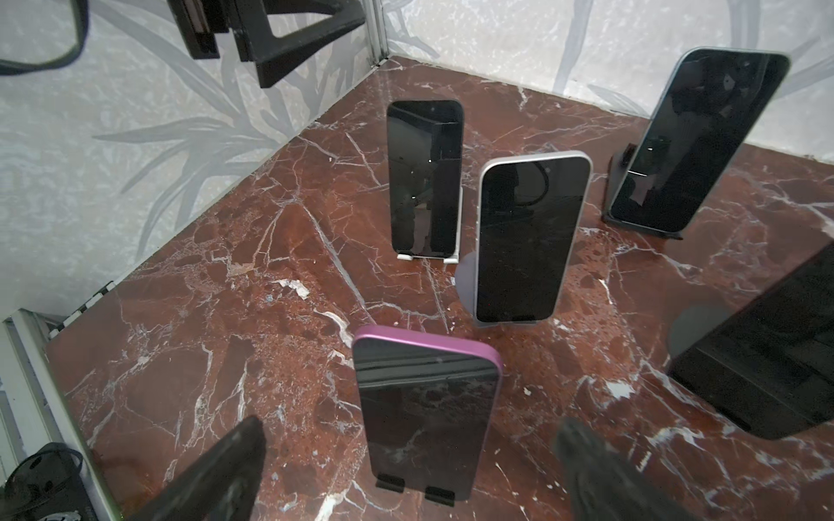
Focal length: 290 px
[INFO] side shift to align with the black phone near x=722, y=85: right: 26 cm
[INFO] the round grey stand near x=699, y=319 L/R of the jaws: right
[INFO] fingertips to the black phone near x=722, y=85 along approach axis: 21 cm
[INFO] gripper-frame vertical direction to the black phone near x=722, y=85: up
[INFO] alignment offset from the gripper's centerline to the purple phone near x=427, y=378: right: 1 cm and down: 2 cm
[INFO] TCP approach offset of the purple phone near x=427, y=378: 4 cm
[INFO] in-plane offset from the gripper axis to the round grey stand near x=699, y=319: right: 28 cm and down: 8 cm
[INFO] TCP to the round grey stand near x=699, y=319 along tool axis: 16 cm
